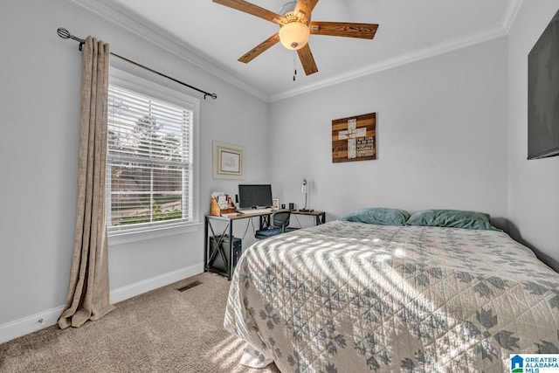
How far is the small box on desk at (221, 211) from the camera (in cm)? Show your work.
Opposite edges: (210, 206), (235, 207)
Actual size ≈ 33.5 cm
Size in pixels = √((235 - 210)² + (207 - 206)²) = 25 px
Focal length ≈ 240 px
Depth = focal length × actual size / size in pixels = 240 × 33.5 / 25 = 321.6 cm
